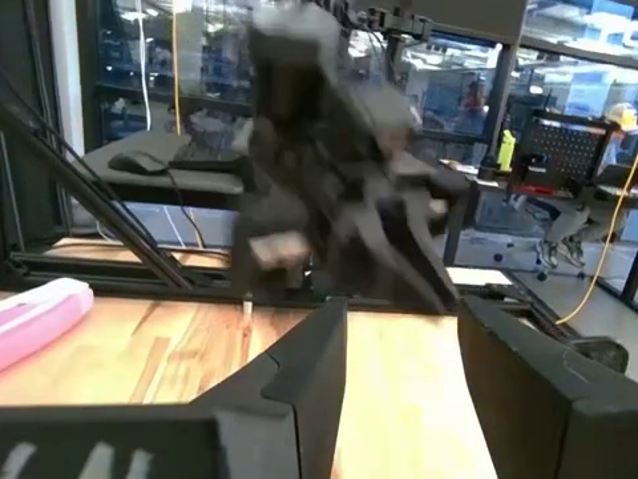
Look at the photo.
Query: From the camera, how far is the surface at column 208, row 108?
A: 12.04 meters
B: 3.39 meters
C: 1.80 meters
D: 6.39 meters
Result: B
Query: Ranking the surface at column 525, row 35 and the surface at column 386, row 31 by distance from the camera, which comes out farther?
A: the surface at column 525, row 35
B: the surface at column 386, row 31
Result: A
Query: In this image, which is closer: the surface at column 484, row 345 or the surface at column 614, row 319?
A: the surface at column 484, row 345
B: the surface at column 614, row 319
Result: A
